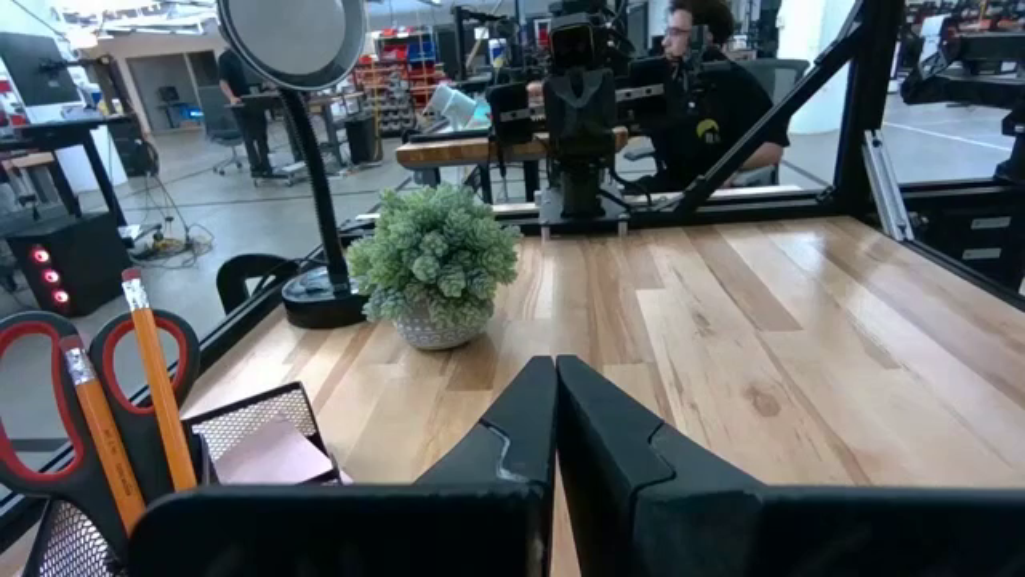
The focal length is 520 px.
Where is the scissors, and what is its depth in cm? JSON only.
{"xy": [76, 486], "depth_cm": 19.9}
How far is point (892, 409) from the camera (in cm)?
34.3
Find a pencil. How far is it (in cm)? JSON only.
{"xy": [165, 406], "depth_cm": 20.9}
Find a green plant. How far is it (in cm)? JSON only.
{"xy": [433, 263], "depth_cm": 39.7}
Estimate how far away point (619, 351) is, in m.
0.44
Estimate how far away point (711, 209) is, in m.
0.73
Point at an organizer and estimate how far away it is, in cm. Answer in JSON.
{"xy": [72, 537], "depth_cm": 25.0}
